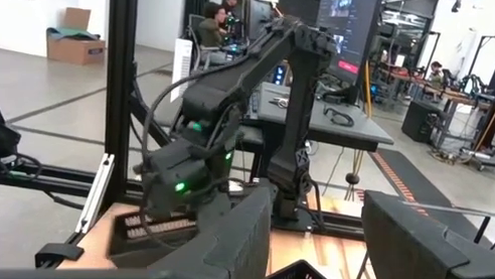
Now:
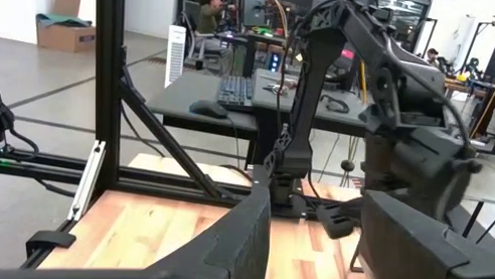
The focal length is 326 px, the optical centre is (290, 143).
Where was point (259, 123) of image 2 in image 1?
[264, 136]
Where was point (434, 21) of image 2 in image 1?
[437, 34]
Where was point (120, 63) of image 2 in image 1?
[130, 78]
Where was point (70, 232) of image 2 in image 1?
[79, 244]
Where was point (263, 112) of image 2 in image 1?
[269, 125]
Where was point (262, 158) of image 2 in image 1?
[266, 170]
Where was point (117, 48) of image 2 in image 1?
[128, 63]
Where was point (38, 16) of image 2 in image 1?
[49, 30]
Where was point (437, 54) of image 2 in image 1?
[440, 67]
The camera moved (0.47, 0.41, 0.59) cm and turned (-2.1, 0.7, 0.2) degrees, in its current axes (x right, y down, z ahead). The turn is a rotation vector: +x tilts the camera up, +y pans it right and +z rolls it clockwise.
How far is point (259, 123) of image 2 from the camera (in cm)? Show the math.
Same point in image 1: (264, 136)
Lens distortion: small
Corrected for the turn = (264, 136) rotated by (2.1, -0.7, -0.2) degrees = (260, 124)
Shift in x = 260 − 259 = 1 px, too small to triangulate
Depth ≈ 107.4 cm
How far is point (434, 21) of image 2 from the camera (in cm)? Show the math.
Same point in image 1: (437, 34)
Lens distortion: small
Corrected for the turn = (437, 34) rotated by (2.1, -0.7, -0.2) degrees = (434, 21)
Shift in x = 434 − 434 = 0 px, too small to triangulate
Depth ≈ 485.7 cm
